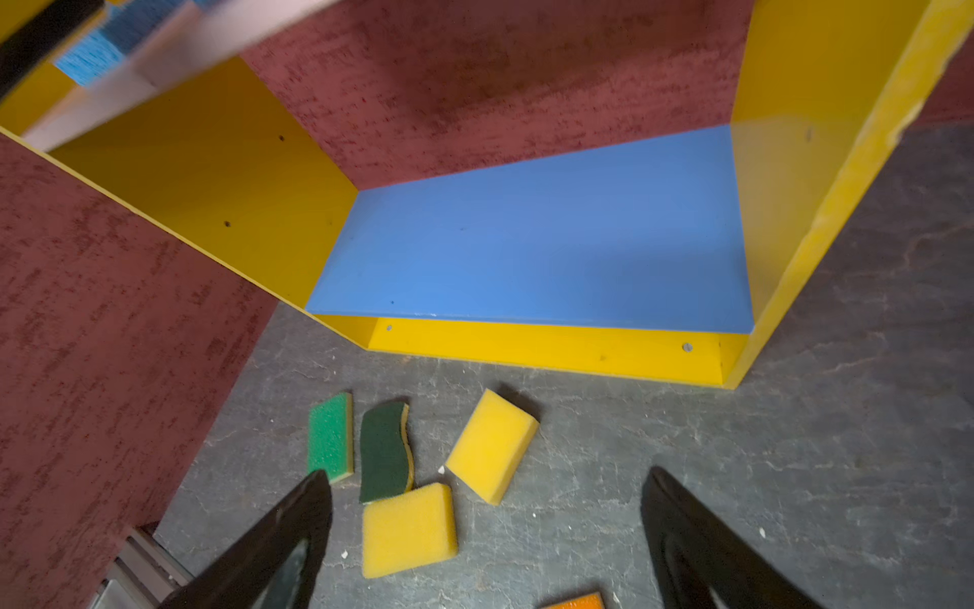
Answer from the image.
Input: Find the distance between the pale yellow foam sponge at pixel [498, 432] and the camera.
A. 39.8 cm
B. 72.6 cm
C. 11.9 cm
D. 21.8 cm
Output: A
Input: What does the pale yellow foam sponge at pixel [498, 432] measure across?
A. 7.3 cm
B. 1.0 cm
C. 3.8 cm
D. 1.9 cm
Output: A
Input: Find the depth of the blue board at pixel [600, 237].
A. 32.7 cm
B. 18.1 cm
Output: A
